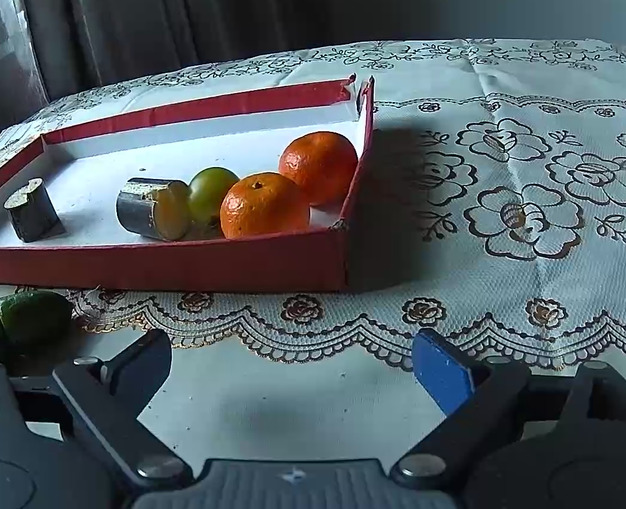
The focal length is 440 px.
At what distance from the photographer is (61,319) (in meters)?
0.197

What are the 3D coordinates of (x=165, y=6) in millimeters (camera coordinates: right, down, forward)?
(-311, -524, 806)

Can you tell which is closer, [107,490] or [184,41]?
[107,490]

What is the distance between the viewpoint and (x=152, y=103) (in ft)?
1.590

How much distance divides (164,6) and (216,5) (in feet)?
0.442

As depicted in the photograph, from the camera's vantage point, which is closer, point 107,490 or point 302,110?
point 107,490

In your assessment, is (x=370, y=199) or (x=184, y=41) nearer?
(x=370, y=199)

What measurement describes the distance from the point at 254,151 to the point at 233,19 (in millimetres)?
813

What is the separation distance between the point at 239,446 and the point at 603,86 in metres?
0.433

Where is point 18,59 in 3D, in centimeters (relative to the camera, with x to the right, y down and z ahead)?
(-55.9, -36.5, 65.7)

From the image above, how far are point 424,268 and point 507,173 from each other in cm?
10.2

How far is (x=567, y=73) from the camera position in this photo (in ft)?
1.263

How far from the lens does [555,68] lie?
39.9 cm

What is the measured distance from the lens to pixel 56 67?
681mm

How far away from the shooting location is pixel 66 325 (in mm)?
200

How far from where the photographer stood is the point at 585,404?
70mm

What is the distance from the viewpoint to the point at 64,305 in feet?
0.655
